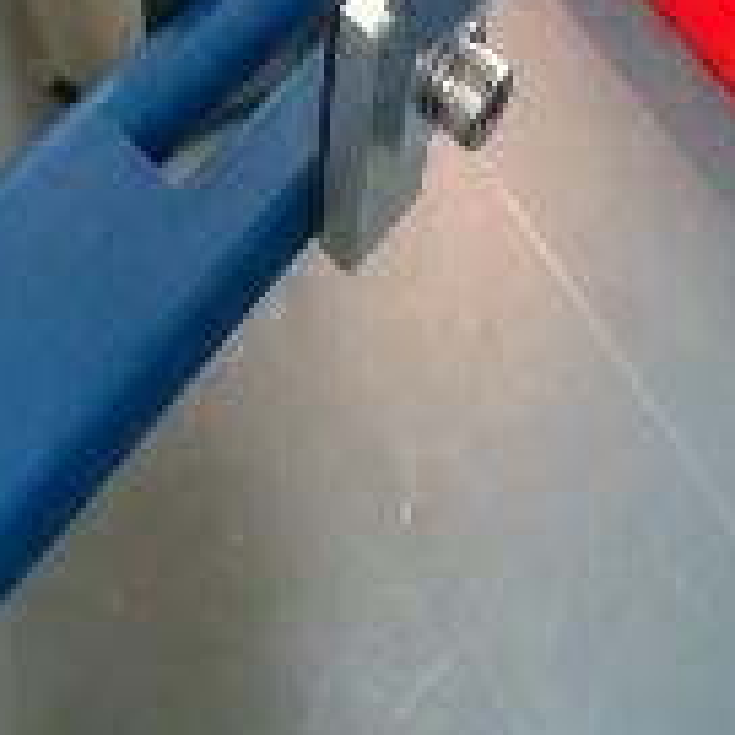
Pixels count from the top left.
Prompt: camera to point 413,732 distance pls
[centimetres] Tell me briefly.
Response: Estimated at 20.2 cm.

Prompt: Work out whether point 656,656 or point 305,89 is the more distant one. Tell me briefly.
Response: Point 656,656 sits farther back.

Prompt: Need to know if point 651,435 is further from the camera than point 375,24. (yes/no)
Response: yes

Prompt: How far into the scene is point 348,662, counting from the camera, in centimetres? Tell me briefly.
Response: That's 20.6 cm.

